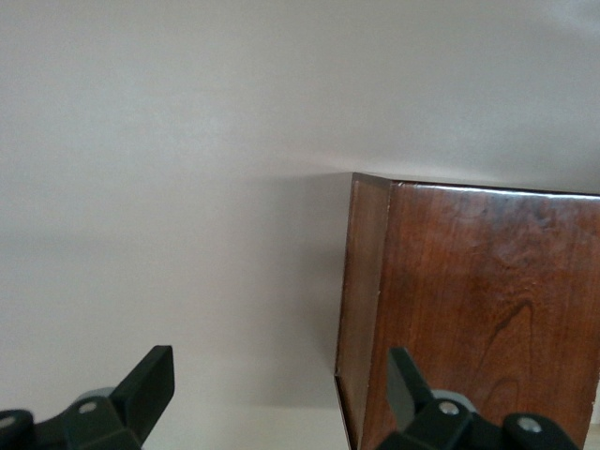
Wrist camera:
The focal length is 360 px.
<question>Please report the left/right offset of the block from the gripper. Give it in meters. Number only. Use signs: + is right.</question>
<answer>0.185</answer>
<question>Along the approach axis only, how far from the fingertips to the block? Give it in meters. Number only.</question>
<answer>0.204</answer>
